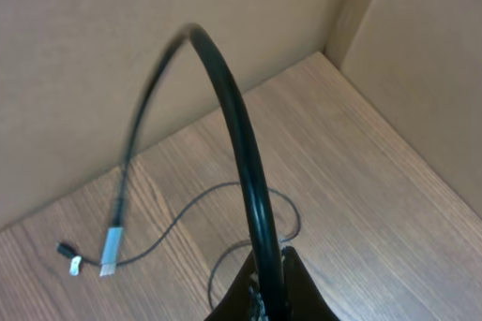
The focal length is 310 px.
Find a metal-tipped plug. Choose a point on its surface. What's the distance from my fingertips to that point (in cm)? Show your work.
Where the fingertips would meet: at (276, 260), depth ≈ 9.5 cm
Metal-tipped plug: at (114, 231), depth ≈ 42.3 cm
Forward = object depth - fingertip depth = 42.3 - 9.5 = 32.8 cm
Right of the fingertips ≈ -22.9 cm
Down from the fingertips ≈ 7.6 cm
Straight-line distance = √(forward² + right² + down²) = √(32.8² + (-22.9)² + 7.6²) = 40.7 cm
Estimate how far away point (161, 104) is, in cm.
42.4
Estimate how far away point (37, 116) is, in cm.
31.9
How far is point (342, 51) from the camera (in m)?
0.541
